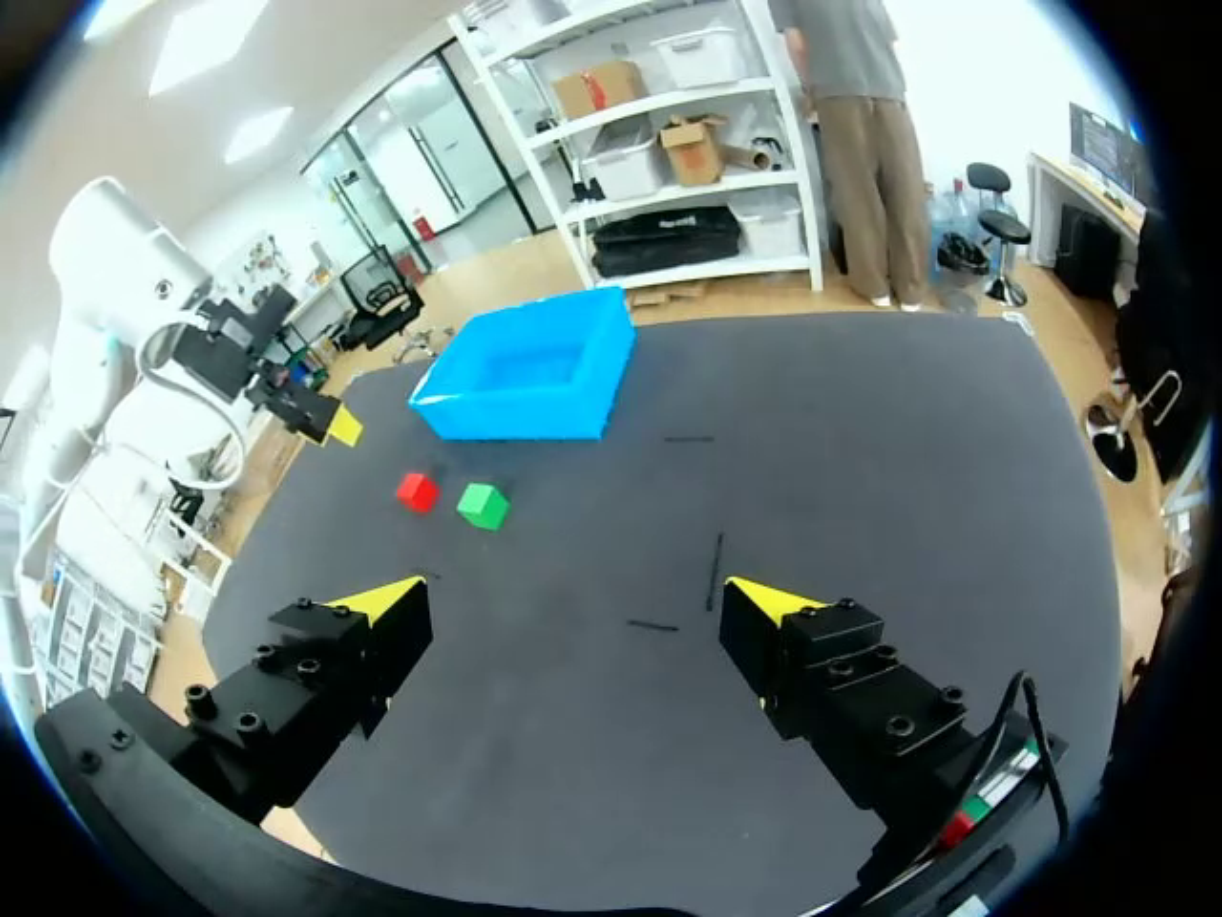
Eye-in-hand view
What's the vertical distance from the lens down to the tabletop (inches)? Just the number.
10.5
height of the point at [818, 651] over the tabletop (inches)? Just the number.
7.1
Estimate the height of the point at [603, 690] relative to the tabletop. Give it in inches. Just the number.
0.0
